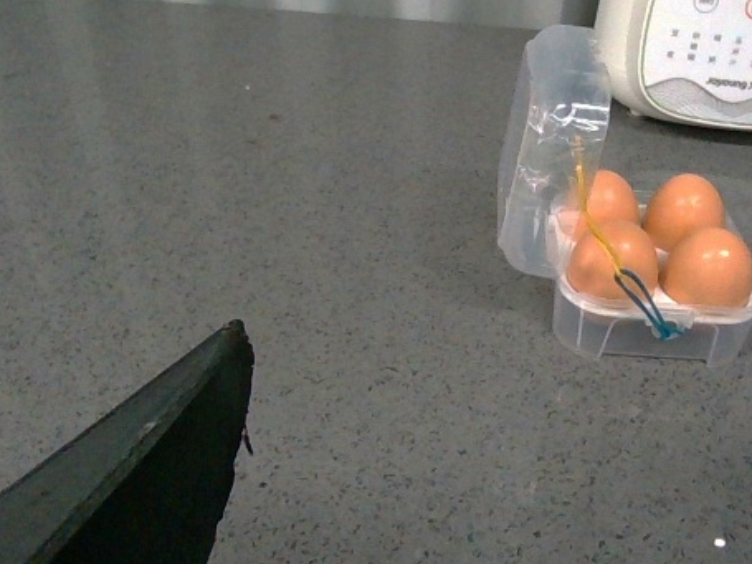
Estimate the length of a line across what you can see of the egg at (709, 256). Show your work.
Actual size ≈ 3.8 cm
Edge pixels: (706, 305), (711, 226)
Size in pixels = √((711 - 706)² + (305 - 226)²) = 79 px
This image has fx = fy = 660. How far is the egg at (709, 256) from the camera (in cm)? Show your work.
Distance from the camera = focal length × actual size / size in pixels = 660 × 3.8 / 79 = 31.7 cm
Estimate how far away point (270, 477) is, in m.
0.255
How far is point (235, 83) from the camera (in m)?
0.581
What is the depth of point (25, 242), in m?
0.371
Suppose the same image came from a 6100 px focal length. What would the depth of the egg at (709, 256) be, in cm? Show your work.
Distance from the camera = focal length × actual size / size in pixels = 6100 × 3.8 / 79 = 293.4 cm
